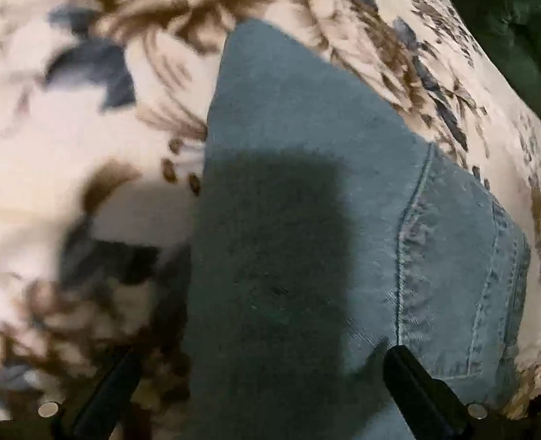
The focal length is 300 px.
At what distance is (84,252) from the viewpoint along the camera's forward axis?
10.6 centimetres

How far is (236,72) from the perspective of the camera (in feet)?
0.476

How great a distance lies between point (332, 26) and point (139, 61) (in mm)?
154

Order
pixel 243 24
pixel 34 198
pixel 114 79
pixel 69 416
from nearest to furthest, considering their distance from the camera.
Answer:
pixel 69 416 → pixel 34 198 → pixel 114 79 → pixel 243 24

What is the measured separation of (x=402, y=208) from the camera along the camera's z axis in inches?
5.90

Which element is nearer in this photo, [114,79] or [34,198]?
[34,198]

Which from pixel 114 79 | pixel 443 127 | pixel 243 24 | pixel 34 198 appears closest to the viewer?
pixel 34 198

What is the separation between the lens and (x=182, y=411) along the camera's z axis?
4.15 inches

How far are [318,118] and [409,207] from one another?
2.69 inches

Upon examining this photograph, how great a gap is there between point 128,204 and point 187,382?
0.265 ft

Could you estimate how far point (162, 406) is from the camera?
10.3cm

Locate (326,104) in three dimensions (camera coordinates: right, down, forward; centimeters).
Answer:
(2.9, -6.2, 14.9)

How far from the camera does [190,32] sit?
14.9 cm

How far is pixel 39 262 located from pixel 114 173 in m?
0.050

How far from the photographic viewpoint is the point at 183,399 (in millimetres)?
107

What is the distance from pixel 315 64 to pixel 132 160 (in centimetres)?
11.3

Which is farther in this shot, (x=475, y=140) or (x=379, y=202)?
(x=475, y=140)

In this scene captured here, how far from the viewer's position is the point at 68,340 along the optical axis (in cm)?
9.6

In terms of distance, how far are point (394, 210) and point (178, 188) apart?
107mm

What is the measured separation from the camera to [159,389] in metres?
0.105

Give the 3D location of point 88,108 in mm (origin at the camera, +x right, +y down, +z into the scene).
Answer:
(-85, -56, 116)

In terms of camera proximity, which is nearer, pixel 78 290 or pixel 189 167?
pixel 78 290

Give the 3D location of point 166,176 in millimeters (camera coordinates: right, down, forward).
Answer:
(-46, -20, 126)
